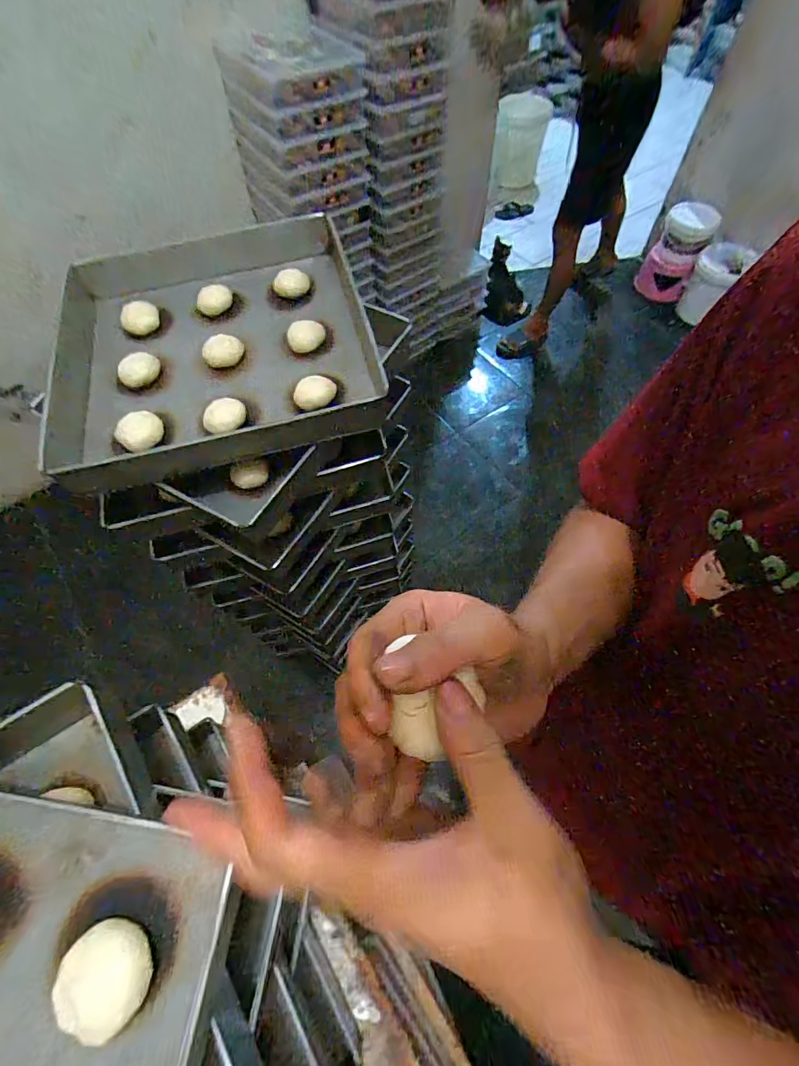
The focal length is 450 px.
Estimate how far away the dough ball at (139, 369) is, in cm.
65.1
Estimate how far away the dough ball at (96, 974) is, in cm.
29.2
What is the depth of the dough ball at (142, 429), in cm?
59.7
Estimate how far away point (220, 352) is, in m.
0.64
